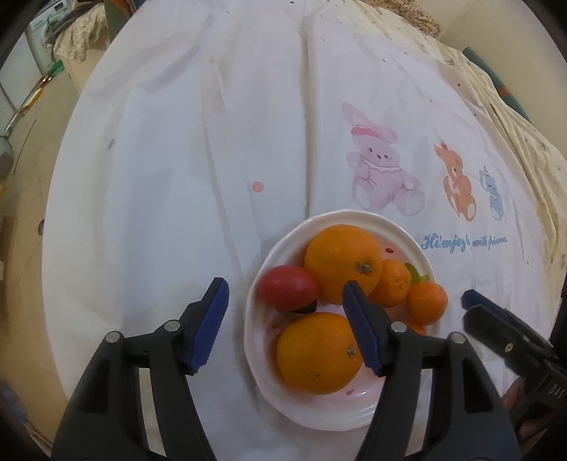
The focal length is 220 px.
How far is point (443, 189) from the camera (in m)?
0.252
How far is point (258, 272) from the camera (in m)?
0.151
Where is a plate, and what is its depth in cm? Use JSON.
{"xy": [349, 409], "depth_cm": 13.6}
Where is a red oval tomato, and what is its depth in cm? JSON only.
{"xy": [286, 288], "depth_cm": 13.5}
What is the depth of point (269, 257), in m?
0.155
